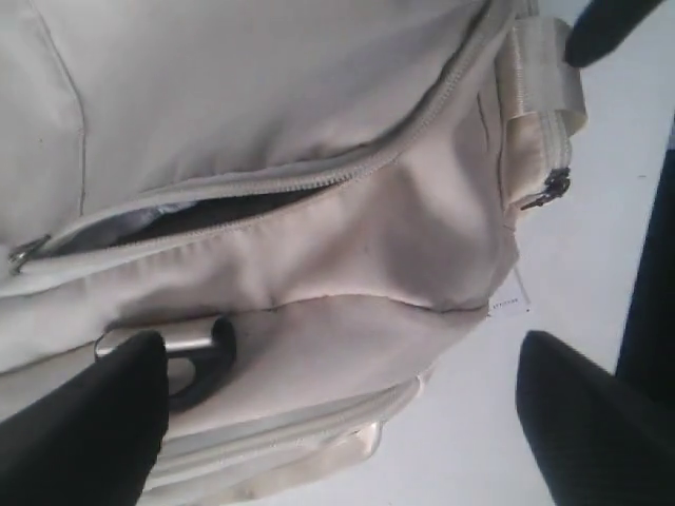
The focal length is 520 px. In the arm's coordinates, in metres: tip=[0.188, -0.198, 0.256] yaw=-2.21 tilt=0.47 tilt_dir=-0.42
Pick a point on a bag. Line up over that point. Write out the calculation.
Bag: pixel (296, 179)
Going straight down, the gripper lands at: (360, 337)
Offset right in the image ≈ -0.019 m
Offset up in the image ≈ 0.053 m
Image right, in the arm's axes = (cos(yaw), sin(yaw)) = (cos(-2.21), sin(-2.21)) = (-0.597, -0.803)
Image up, in the arm's axes = (-sin(yaw), cos(yaw)) = (0.803, -0.597)
Move = offset right × image right + offset up × image up = -0.019 × (-0.597, -0.803) + 0.053 × (0.803, -0.597) = (0.054, -0.016) m
Target = tip + move = (0.188, -0.198) + (0.054, -0.016) = (0.242, -0.214) m
Distance to move = √(0.054² + (-0.016)²) = 0.056 m
Lined up before moving (within 0.02 m)? 0.056 ≥ 0.02, so no
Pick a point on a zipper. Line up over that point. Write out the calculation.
Zipper: pixel (82, 264)
Going straight down, the gripper lands at: (360, 337)
Offset right in the image ≈ -0.092 m
Offset up in the image ≈ 0.026 m
Image right, in the arm's axes = (cos(yaw), sin(yaw)) = (cos(-2.21), sin(-2.21)) = (-0.597, -0.803)
Image up, in the arm's axes = (-sin(yaw), cos(yaw)) = (0.803, -0.597)
Move = offset right × image right + offset up × image up = -0.092 × (-0.597, -0.803) + 0.026 × (0.803, -0.597) = (0.076, 0.058) m
Target = tip + move = (0.188, -0.198) + (0.076, 0.058) = (0.264, -0.140) m
Distance to move = √(0.076² + 0.058²) = 0.096 m
Lined up before moving (within 0.02 m)? 0.096 ≥ 0.02, so no
